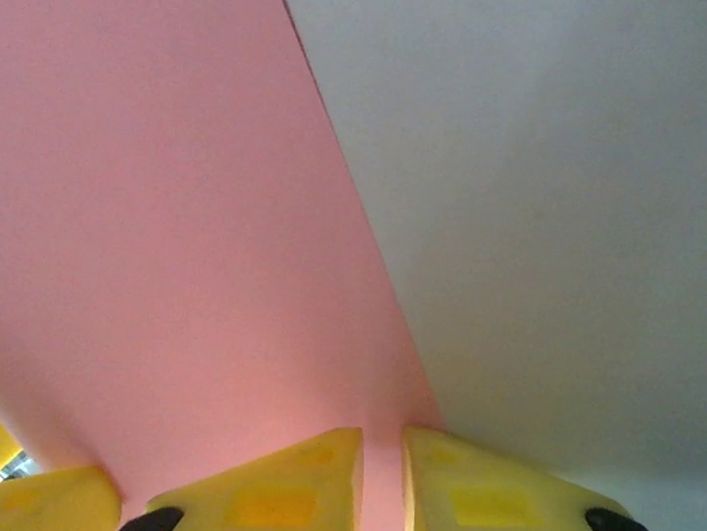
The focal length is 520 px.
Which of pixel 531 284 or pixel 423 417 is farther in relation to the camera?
pixel 423 417

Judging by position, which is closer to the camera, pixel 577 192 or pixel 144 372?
pixel 577 192

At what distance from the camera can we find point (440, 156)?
6.1 cm

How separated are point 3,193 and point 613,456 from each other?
10.3 centimetres

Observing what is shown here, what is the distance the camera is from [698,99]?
0.043m

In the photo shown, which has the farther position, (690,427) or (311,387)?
(311,387)

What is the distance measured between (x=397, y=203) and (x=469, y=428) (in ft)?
0.127

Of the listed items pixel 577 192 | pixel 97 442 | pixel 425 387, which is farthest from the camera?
pixel 97 442

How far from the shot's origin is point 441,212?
6.5cm

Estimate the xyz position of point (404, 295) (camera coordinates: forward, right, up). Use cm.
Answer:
(7.6, 0.7, -0.4)

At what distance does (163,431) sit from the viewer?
104 mm

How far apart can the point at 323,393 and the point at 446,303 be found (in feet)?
0.100

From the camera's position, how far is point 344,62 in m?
0.062

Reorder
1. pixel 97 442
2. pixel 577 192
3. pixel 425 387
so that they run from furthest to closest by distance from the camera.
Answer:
pixel 97 442 → pixel 425 387 → pixel 577 192

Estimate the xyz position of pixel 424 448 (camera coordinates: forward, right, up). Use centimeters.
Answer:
(8.0, 1.1, -2.8)

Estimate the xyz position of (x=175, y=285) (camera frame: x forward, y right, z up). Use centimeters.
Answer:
(8.9, -3.0, -0.3)

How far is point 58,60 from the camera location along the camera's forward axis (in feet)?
0.251

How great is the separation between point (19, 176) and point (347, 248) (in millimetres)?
57

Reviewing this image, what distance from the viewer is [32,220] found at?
90mm

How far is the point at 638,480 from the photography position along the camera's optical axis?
0.067 metres

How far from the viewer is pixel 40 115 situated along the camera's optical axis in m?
0.081

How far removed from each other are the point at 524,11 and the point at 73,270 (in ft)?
0.272

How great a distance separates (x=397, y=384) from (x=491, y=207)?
0.120ft
